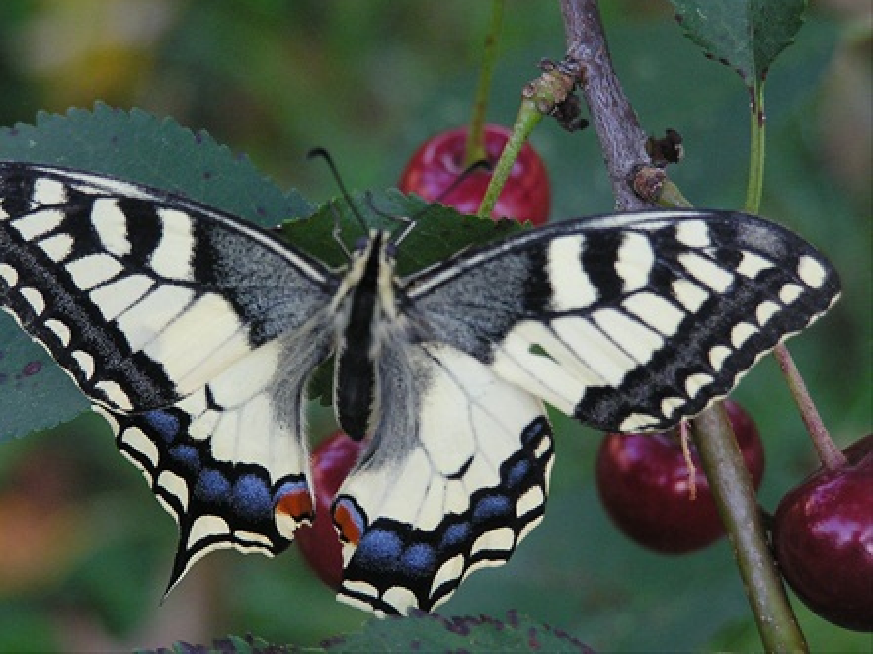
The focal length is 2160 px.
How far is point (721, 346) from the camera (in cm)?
16.1
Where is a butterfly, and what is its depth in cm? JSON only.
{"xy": [394, 352], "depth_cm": 18.0}
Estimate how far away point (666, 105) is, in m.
0.238
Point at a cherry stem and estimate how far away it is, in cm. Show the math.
Pixel: (810, 411)
Opposite edges: (779, 346), (836, 467)
Size in pixels = √((836 − 779)² + (467 − 346)²) = 134 px
Actual size ≈ 1.1 cm
Depth = focal length × actual size / size in pixels = 2160 × 1.1 / 134 = 17.7 cm
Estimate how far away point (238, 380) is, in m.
0.182
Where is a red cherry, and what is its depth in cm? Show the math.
Pixel: (666, 487)
Opposite edges: (605, 506), (763, 453)
Size in pixels = √((763 − 605)² + (506 − 453)²) = 167 px
Actual size ≈ 1.5 cm
Depth = focal length × actual size / size in pixels = 2160 × 1.5 / 167 = 19.4 cm
